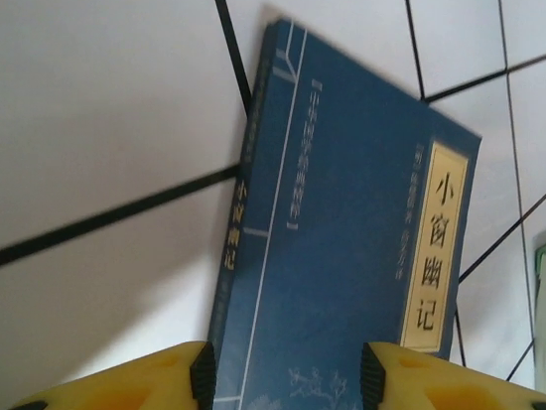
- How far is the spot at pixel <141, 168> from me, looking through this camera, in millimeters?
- Roughly 104 mm from the viewpoint.
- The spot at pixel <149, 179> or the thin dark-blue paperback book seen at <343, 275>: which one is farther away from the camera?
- The thin dark-blue paperback book seen at <343, 275>, I'd say.
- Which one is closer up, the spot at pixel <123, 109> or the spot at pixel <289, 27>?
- I'd say the spot at pixel <123, 109>.
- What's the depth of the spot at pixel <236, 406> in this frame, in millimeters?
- 114 mm or so.
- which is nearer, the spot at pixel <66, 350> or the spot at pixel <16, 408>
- The spot at pixel <16, 408> is the nearer one.
